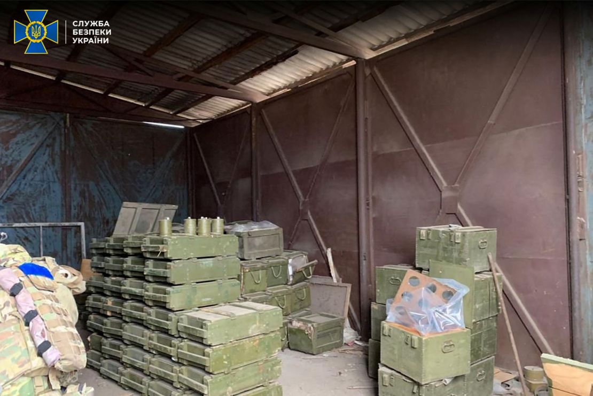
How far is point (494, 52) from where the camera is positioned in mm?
5207

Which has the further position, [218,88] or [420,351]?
[218,88]

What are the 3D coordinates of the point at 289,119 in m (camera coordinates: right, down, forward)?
(-0.14, -1.60, 8.48)

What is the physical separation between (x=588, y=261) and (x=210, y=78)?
7052 millimetres

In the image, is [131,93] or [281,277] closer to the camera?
[281,277]

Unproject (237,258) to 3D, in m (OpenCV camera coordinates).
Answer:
(-0.75, 0.78, 5.29)

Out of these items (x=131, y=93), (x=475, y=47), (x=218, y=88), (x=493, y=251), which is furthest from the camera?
(x=131, y=93)

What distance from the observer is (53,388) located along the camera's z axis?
3.24 m

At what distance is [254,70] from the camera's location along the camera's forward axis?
8336 millimetres

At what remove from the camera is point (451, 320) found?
3941 mm

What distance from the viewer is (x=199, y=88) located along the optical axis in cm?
836

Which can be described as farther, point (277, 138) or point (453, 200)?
point (277, 138)

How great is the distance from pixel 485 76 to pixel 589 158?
5.30 feet

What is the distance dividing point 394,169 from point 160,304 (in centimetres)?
391

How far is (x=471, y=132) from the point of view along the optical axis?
545cm

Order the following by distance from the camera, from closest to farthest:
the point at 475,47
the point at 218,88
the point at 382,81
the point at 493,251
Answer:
the point at 493,251 → the point at 475,47 → the point at 382,81 → the point at 218,88

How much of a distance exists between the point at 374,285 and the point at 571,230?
306 centimetres

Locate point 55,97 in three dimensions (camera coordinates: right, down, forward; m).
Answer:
(-5.96, -2.49, 10.27)

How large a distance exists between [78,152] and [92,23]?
4219 millimetres

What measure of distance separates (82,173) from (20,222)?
5.78 ft

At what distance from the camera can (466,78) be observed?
18.1 feet

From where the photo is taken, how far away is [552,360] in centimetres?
379

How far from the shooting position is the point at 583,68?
4.45 metres
